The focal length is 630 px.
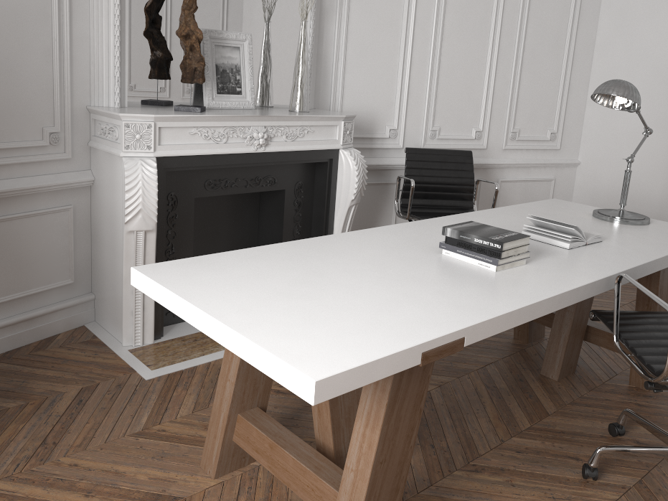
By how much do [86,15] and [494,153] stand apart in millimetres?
3115

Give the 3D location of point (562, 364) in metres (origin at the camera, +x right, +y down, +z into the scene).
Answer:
(1.10, 0.55, 3.13)

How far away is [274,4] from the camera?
3644 millimetres

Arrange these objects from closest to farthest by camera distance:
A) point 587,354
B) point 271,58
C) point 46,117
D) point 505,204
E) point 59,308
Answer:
point 46,117 → point 59,308 → point 587,354 → point 271,58 → point 505,204

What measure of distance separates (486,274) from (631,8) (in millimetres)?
3679

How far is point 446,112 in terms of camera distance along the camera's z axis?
15.0 ft

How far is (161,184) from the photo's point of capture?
304cm

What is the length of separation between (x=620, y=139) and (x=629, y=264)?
2.95 meters

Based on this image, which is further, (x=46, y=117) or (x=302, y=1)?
(x=302, y=1)

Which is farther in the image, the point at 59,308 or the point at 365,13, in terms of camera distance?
the point at 365,13

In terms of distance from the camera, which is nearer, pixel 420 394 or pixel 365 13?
pixel 420 394

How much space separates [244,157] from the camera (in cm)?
332

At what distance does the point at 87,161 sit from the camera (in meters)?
3.20

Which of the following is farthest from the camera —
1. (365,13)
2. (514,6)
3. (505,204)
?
(505,204)

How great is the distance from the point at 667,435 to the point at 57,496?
2.16 m

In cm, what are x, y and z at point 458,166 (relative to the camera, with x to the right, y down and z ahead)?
(85, -57, 429)

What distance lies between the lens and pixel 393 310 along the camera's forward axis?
1.81 meters

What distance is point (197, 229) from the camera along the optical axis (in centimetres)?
369

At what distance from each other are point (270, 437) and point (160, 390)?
2.83 feet

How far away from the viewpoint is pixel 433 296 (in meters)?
1.95

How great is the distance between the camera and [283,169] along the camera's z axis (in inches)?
145

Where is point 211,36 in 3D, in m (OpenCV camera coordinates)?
(-0.67, -1.18, 3.40)

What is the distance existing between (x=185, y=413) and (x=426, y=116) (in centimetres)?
278
